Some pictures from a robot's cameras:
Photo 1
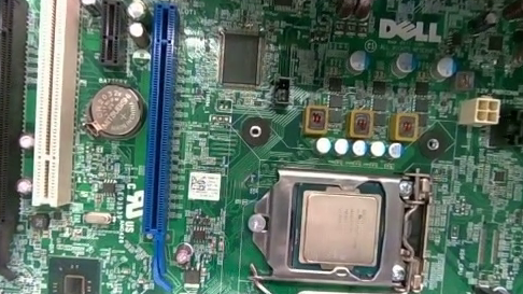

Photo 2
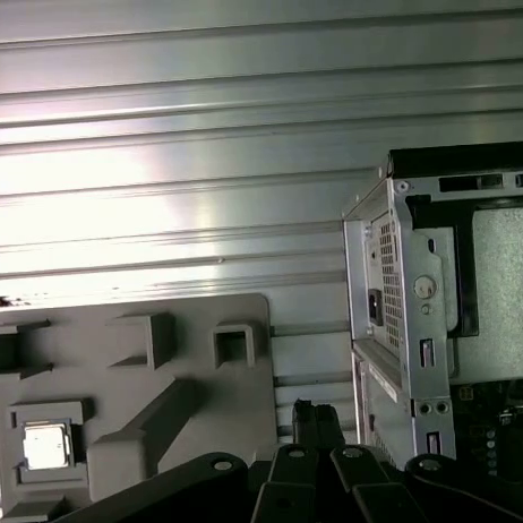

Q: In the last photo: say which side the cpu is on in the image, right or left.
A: left
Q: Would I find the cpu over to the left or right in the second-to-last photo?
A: right
